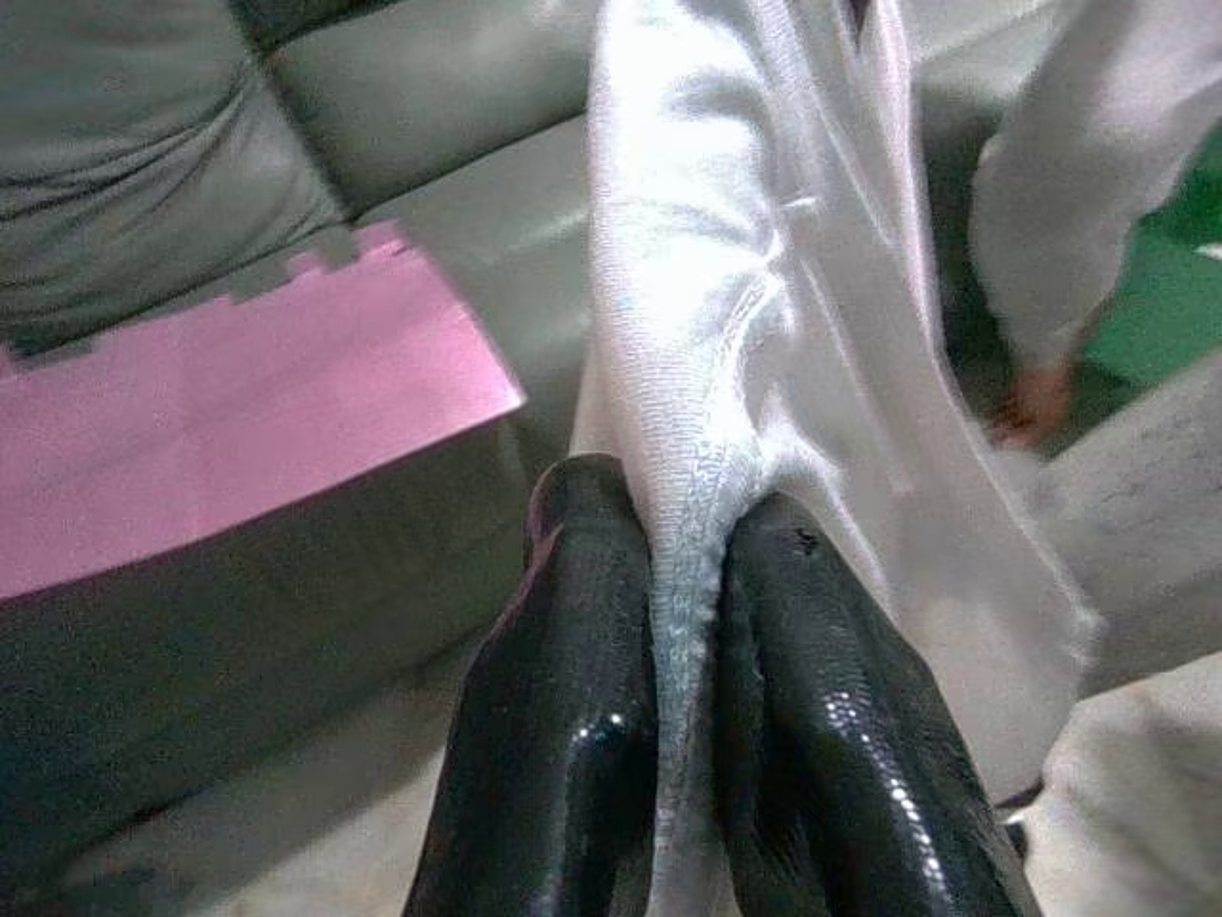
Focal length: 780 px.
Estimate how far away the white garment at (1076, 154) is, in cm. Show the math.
Real size ≈ 17.3 cm
Edges: (1008, 111), (1156, 205)
Size in the image = √((1156 − 1008)² + (205 − 111)²) = 175 px
Depth = focal length × real size ÷ size in the image = 780 × 17.3 ÷ 175 = 77.1 cm
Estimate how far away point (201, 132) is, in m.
0.93
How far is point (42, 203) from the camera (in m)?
0.86
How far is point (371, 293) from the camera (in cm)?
82.7
